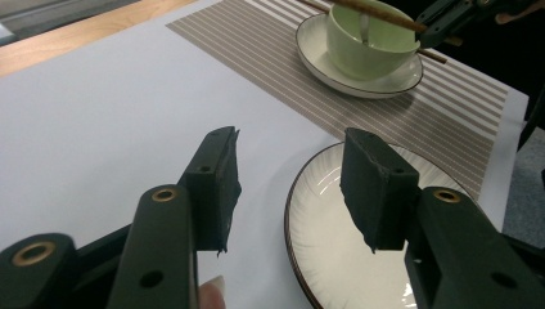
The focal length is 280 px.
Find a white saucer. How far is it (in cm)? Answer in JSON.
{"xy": [381, 88], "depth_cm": 36.4}
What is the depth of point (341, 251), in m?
0.228
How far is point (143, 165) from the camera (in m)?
0.259
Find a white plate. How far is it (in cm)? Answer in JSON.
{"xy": [351, 278], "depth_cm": 21.7}
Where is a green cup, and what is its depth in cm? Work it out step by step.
Pixel: (368, 59)
Edge pixels: (326, 34), (405, 62)
Apparent size = √((405 − 326)² + (62 − 34)²) = 84 px
Physical size ≈ 10.1 cm
Distance from the camera = focal length × physical size ÷ apparent size = 280 × 10.1 ÷ 84 = 33.7 cm
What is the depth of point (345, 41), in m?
0.326
